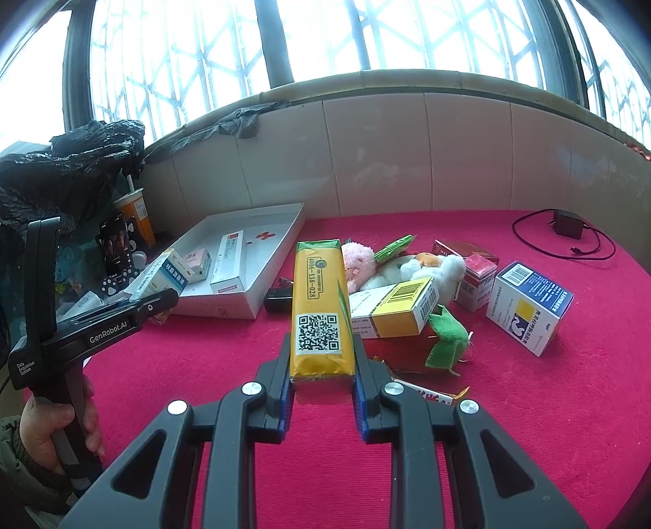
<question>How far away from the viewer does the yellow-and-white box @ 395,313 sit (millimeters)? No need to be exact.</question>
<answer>~166 mm</answer>
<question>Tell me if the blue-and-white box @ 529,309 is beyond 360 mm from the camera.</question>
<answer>nope</answer>
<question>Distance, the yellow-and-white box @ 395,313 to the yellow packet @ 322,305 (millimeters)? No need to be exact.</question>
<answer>~81 mm</answer>
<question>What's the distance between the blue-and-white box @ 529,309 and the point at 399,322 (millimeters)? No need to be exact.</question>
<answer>~130 mm</answer>
